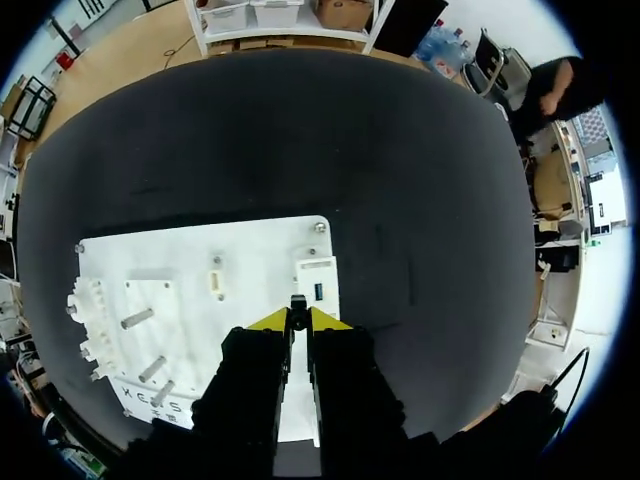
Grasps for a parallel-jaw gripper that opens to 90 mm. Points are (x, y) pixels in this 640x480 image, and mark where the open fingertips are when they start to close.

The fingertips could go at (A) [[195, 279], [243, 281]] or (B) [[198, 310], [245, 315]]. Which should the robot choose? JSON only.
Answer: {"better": "A", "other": "misses"}

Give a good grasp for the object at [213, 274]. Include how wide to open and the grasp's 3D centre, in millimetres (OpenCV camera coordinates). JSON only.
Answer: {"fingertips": [[200, 279], [237, 281]], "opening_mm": 32, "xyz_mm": [-73, 37, 157]}

